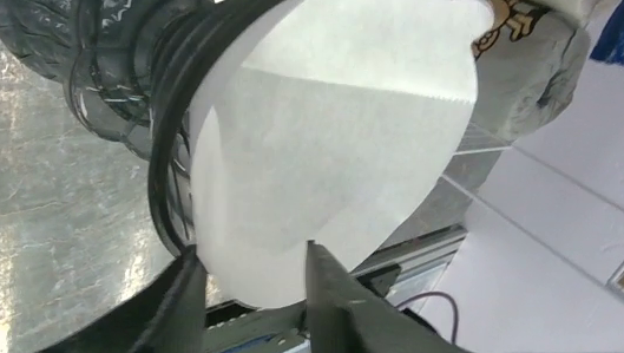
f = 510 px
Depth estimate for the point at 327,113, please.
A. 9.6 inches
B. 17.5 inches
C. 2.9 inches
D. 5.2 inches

D.

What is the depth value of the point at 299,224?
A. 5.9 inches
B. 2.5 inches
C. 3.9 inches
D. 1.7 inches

A.

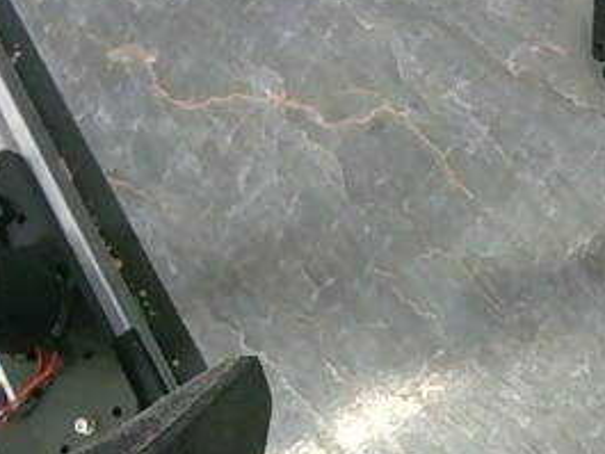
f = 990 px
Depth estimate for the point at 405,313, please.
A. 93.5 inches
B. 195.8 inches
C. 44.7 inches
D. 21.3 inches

D.

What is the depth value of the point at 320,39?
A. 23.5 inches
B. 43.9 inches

A.

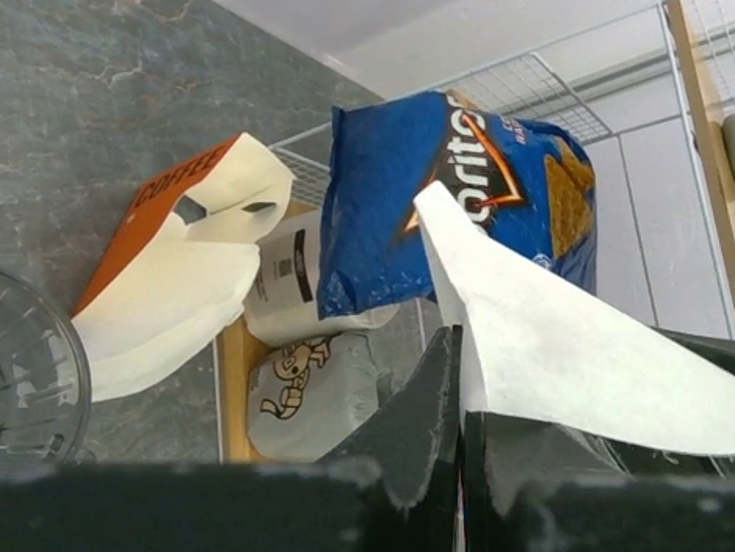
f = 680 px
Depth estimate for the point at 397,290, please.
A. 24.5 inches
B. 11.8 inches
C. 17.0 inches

C.

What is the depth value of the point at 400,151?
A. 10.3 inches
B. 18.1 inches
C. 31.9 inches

B.

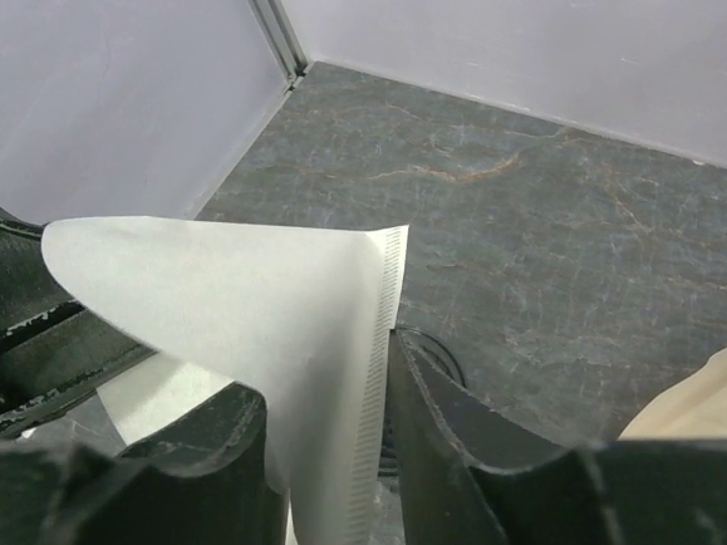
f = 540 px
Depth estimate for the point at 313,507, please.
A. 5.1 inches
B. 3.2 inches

A.

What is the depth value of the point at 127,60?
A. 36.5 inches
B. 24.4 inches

B.

